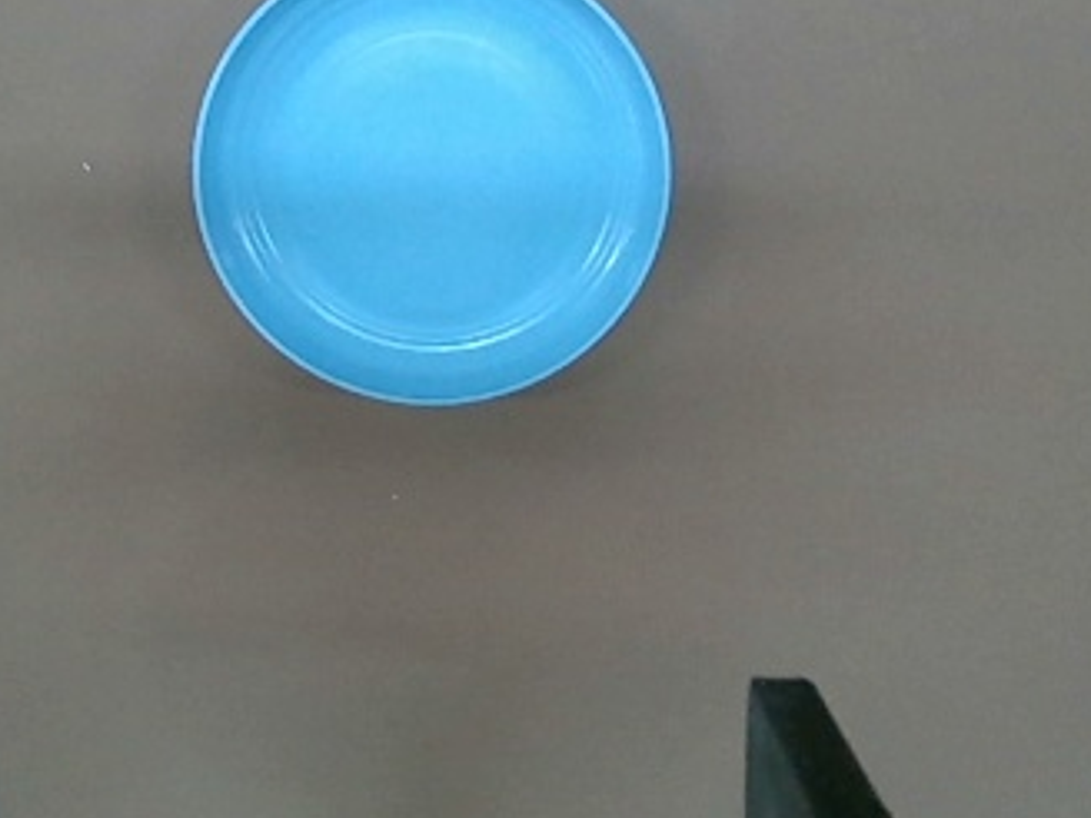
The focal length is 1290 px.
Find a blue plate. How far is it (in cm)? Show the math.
Location: (430, 157)
Edges: (265, 4), (599, 338)
Apparent size = √((599 − 265)² + (338 − 4)²) = 472 px
Real size ≈ 19.7 cm
Depth = focal length × real size ÷ apparent size = 1290 × 19.7 ÷ 472 = 53.8 cm
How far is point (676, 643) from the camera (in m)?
0.606
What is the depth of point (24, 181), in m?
0.560
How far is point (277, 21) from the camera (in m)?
0.527
